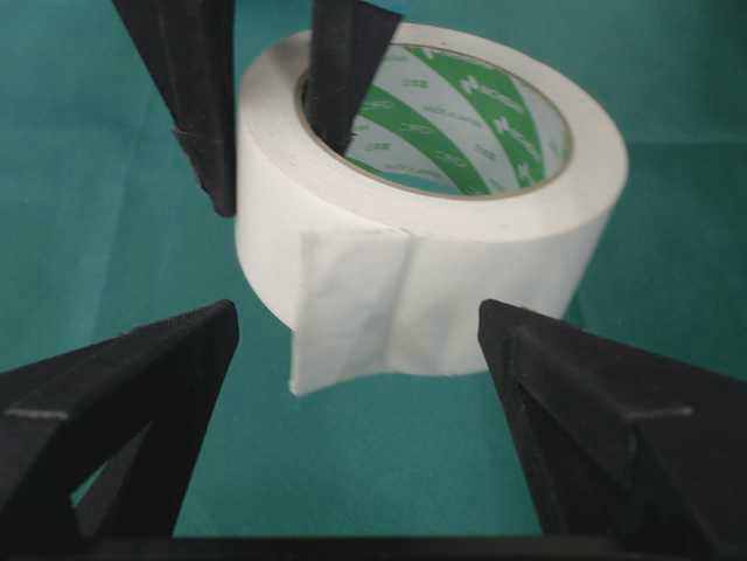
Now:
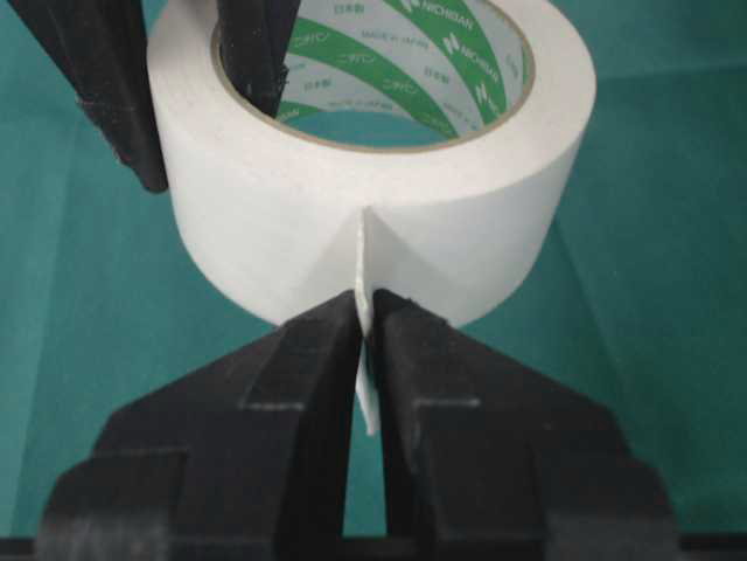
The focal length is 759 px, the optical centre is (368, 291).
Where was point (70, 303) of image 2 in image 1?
[120, 301]
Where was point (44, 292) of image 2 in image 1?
[97, 289]
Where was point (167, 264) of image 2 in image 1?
[210, 274]
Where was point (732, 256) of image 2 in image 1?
[730, 315]
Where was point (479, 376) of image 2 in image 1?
on the gripper
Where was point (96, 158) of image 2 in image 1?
[151, 171]
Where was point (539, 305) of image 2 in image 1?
hidden
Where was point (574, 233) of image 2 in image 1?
[586, 280]
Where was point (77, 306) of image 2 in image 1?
[126, 305]
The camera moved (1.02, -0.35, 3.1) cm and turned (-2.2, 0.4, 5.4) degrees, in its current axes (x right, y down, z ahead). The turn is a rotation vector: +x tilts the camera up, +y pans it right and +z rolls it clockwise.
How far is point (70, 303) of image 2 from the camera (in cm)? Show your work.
Same point in image 1: (120, 301)
Lens distortion: small
Corrected for the turn = (120, 301) rotated by (2.2, -0.4, -5.4) degrees = (115, 295)
Shift in x = 115 − 70 = 45 px
Pixels from centre = 115 − 368 = -253 px
Depth = (focal length × move right − pixels from centre × move ahead) ÷ shift = (759 × 1.02 − (-253) × 3.1) ÷ 45 = (774.18 − (-784.3)) ÷ 45 = 1558.48 ÷ 45 = 34.6 cm
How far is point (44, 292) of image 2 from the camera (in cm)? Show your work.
Same point in image 1: (97, 289)
Lens distortion: small
Corrected for the turn = (97, 289) rotated by (2.2, -0.4, -5.4) degrees = (91, 286)
Shift in x = 91 − 44 = 47 px
Pixels from centre = 91 − 368 = -277 px
Depth = (focal length × move right − pixels from centre × move ahead) ÷ shift = (759 × 1.02 − (-277) × 3.1) ÷ 47 = (774.18 − (-858.7)) ÷ 47 = 1632.88 ÷ 47 = 34.7 cm
